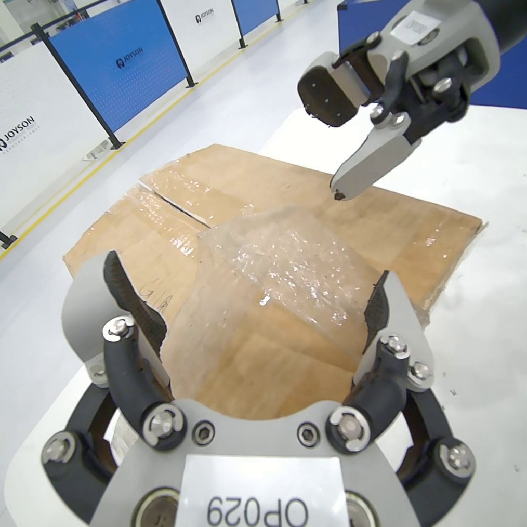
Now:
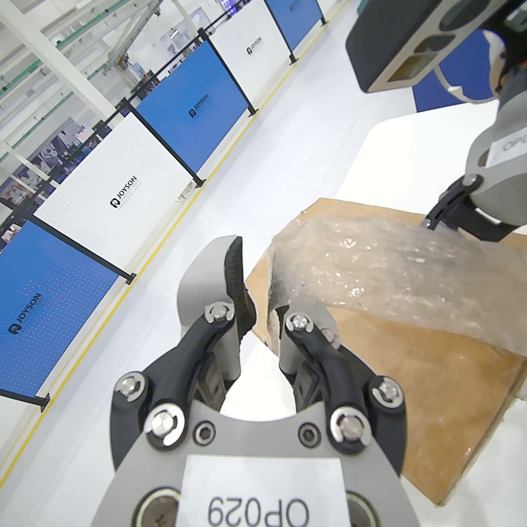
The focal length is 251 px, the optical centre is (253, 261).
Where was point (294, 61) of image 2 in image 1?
[243, 46]
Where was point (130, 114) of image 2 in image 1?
[40, 43]
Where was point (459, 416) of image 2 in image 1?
hidden
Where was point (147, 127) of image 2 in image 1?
[60, 64]
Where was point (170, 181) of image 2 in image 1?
[79, 132]
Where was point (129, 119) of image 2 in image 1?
[38, 49]
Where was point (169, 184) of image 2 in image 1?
[77, 136]
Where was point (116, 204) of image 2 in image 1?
[1, 146]
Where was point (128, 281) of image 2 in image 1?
[4, 244]
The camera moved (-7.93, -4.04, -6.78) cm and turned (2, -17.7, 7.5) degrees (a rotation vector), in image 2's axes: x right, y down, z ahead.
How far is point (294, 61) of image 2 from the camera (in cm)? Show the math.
Match in image 1: (243, 46)
Lens distortion: too large to triangulate
Depth by eye ≈ 387.8 cm
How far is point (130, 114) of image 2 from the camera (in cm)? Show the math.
Match in image 1: (40, 43)
Lens distortion: too large to triangulate
Depth by eye ≈ 249.4 cm
